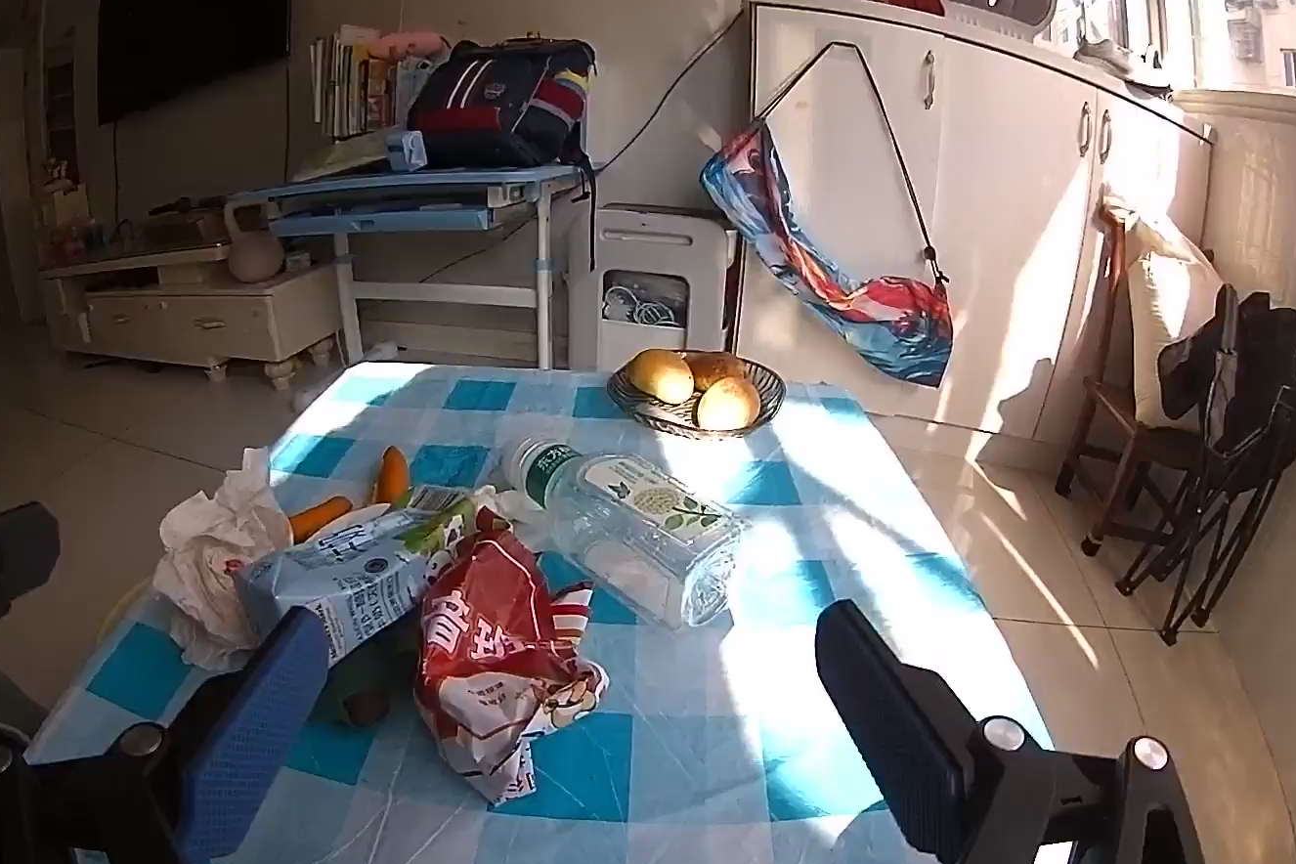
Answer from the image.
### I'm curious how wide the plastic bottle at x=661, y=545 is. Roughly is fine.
about 68 mm

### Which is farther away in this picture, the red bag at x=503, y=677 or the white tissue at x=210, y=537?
the white tissue

